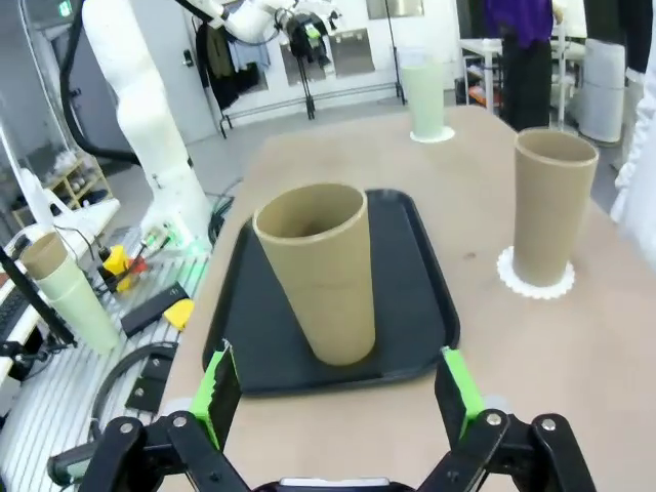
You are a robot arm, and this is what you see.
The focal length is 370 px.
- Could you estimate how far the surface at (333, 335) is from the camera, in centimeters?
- 31.4 cm
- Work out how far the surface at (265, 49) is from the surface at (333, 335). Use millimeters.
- 3745 mm
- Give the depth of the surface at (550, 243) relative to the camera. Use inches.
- 13.0 in
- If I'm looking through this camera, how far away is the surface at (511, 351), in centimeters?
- 31.8 cm
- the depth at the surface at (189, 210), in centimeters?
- 79.6 cm
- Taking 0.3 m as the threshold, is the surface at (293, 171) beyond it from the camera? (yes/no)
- yes
